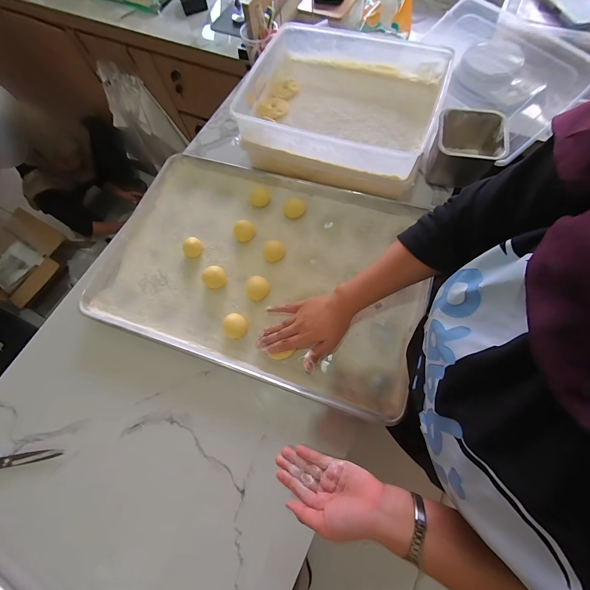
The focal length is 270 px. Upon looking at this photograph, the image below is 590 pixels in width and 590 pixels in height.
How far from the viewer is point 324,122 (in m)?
0.535

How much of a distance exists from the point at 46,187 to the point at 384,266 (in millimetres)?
1514

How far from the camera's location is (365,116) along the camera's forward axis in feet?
1.750

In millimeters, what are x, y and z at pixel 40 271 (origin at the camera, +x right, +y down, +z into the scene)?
(-1257, -115, 1324)

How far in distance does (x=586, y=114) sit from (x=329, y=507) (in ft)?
1.426

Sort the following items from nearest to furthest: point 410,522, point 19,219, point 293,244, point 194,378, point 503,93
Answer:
point 410,522 → point 194,378 → point 293,244 → point 503,93 → point 19,219

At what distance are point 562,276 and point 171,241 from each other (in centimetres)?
58.2

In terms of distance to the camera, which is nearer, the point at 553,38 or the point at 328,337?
the point at 328,337

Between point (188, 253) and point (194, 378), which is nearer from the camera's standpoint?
point (194, 378)

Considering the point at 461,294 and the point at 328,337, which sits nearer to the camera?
the point at 461,294

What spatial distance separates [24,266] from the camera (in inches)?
53.27

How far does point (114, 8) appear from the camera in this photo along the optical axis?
85.8 cm

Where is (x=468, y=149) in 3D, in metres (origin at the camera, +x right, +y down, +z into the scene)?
(0.360, -0.303, 0.558)

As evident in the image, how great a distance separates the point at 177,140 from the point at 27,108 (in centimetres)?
64.5

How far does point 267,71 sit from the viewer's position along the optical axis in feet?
1.850

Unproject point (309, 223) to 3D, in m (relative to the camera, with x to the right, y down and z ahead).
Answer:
(0.029, -0.146, 0.547)

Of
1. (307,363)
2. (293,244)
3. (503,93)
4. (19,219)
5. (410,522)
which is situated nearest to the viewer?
(410,522)

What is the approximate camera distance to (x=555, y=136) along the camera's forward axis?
0.727ft

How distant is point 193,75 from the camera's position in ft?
2.826

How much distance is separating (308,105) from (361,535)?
70.0 cm

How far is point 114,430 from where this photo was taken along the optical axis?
439mm

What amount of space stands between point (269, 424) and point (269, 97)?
0.646 metres

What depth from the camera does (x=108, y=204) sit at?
136.2 cm
